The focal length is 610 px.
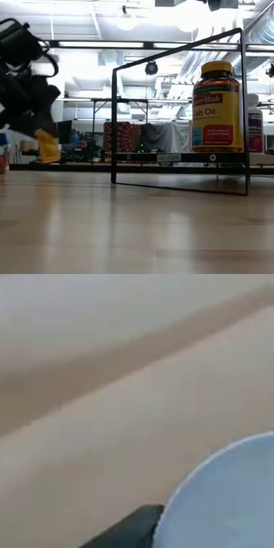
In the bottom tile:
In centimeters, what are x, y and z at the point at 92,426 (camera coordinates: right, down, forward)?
(-1.4, 0.5, 20.7)

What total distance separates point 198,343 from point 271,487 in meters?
0.14

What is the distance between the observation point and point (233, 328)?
0.746 ft

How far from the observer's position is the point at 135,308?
230 mm

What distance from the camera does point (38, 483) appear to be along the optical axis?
0.648 ft

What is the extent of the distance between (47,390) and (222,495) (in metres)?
0.13

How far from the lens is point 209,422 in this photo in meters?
0.21

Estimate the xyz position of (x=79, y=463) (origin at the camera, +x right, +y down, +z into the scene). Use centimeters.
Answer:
(-1.8, 1.7, 20.1)

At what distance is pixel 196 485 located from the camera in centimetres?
9.3

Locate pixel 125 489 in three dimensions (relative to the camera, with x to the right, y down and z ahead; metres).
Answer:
(-0.003, 0.025, 0.197)

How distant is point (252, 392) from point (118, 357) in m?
0.05

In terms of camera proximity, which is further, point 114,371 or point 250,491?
point 114,371

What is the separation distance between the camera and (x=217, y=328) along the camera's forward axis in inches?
8.94

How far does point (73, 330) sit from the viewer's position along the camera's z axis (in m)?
0.23

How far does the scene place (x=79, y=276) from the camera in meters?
0.24

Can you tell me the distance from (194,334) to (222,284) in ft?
0.09

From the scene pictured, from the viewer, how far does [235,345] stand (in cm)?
22.3

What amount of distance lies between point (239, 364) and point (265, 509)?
0.14 meters

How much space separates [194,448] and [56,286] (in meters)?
0.08
